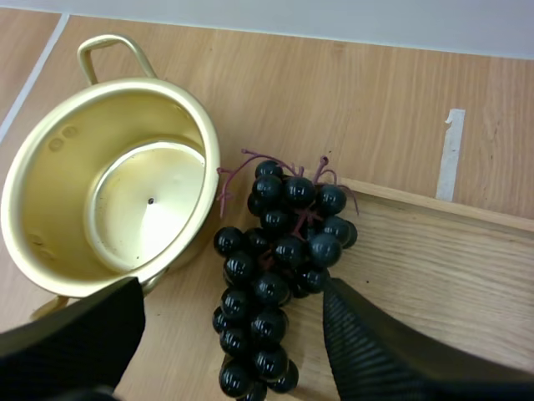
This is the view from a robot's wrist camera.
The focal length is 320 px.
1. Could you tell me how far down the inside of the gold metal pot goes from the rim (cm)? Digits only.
7.1
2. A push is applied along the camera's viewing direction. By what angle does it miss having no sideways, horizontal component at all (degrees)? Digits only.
21
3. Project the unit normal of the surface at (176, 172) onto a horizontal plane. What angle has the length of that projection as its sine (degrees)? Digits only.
1
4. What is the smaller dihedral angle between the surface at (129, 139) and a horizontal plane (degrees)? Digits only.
76
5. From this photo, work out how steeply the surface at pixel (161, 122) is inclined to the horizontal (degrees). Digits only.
83
